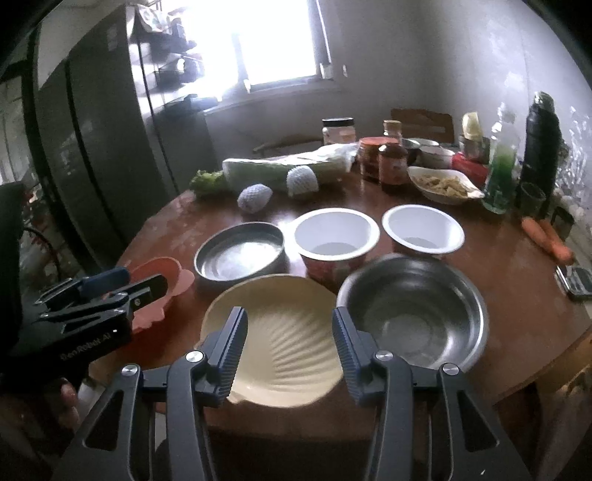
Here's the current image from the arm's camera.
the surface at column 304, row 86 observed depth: 44.9 in.
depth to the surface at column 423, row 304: 8.4 in.
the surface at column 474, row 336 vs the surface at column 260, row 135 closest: The surface at column 474, row 336.
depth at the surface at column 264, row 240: 14.3 in.
